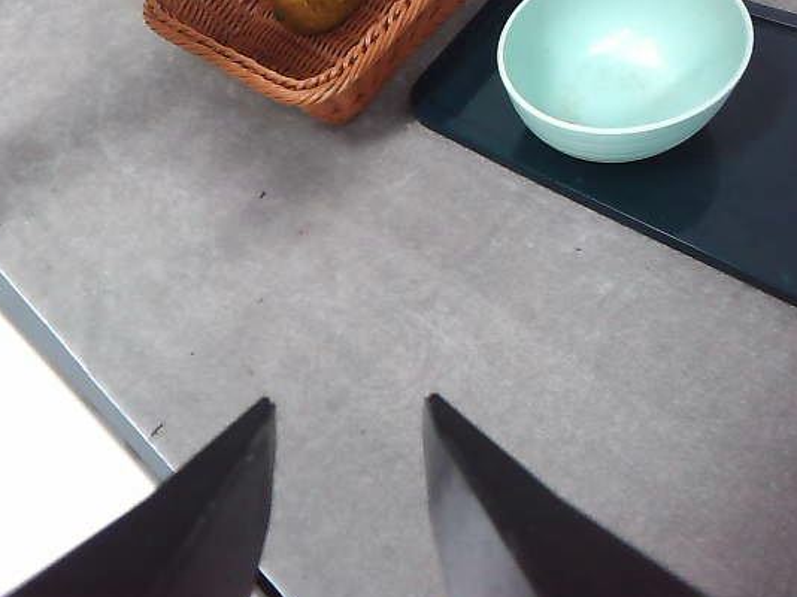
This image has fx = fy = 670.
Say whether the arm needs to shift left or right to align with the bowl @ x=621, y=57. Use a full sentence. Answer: The side of the gripper that the bowl @ x=621, y=57 is on is the right.
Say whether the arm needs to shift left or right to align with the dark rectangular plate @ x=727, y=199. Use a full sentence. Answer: The side of the gripper that the dark rectangular plate @ x=727, y=199 is on is the right.
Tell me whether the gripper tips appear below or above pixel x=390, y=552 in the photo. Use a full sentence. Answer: In the photo, the gripper tips are above pixel x=390, y=552.
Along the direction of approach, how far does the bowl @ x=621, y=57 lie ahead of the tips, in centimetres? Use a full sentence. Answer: Along the tool axis, the bowl @ x=621, y=57 sits beyond the tool tip by 30.5 cm.
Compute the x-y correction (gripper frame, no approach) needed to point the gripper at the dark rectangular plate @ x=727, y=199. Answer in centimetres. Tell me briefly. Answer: Shift 19.3 cm right and 2.5 cm down.
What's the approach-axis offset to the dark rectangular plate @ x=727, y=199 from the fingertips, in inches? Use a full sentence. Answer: Along the tool axis, the dark rectangular plate @ x=727, y=199 sits beyond the tool tip by 8.9 in.
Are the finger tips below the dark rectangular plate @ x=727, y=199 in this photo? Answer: Yes.
